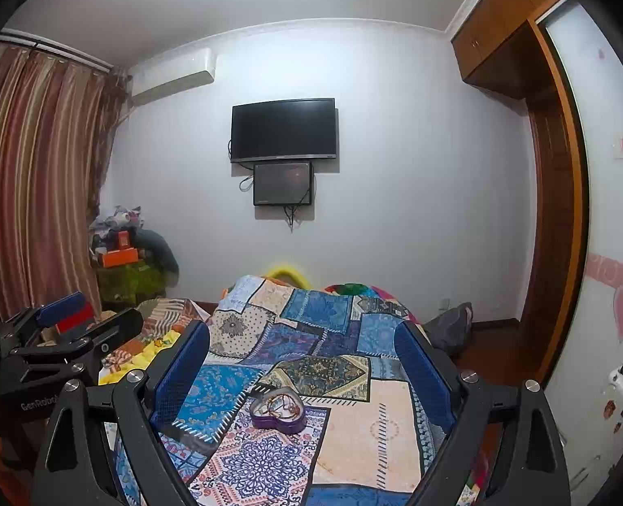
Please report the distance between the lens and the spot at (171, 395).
That's 8 centimetres.
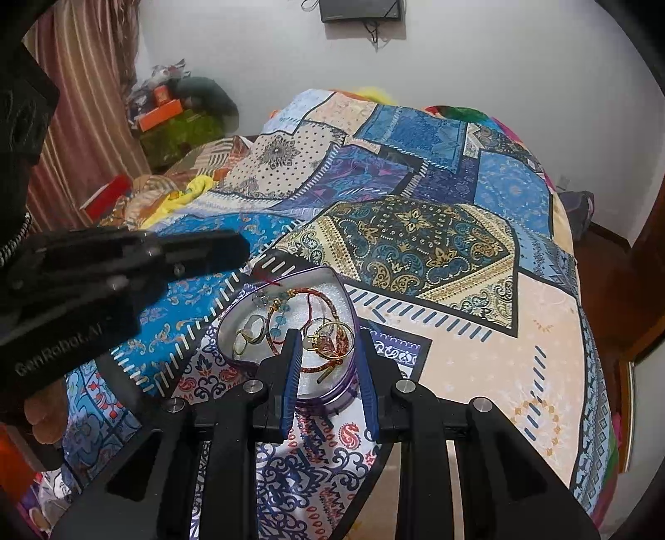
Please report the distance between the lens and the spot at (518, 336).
That's 17 centimetres.
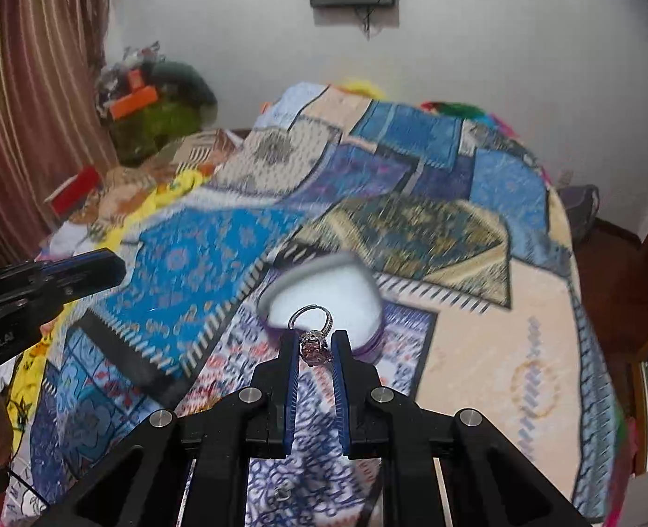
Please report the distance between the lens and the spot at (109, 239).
That's 45 centimetres.
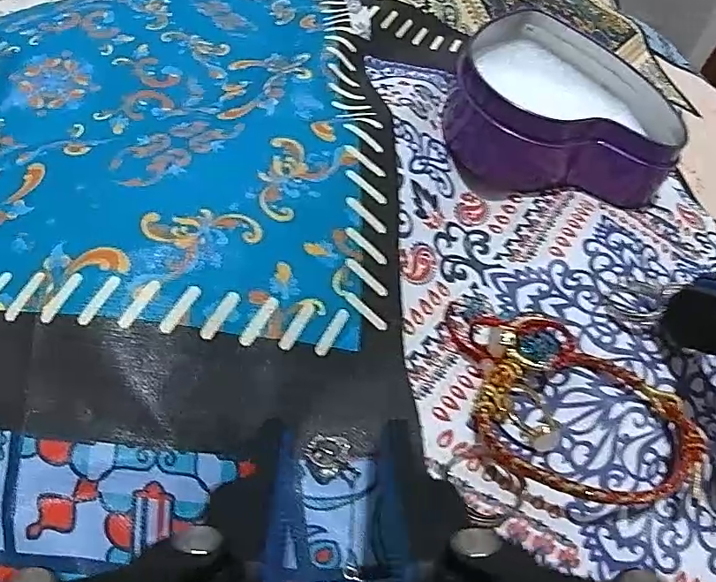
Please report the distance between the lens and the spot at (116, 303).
That's 12 centimetres.
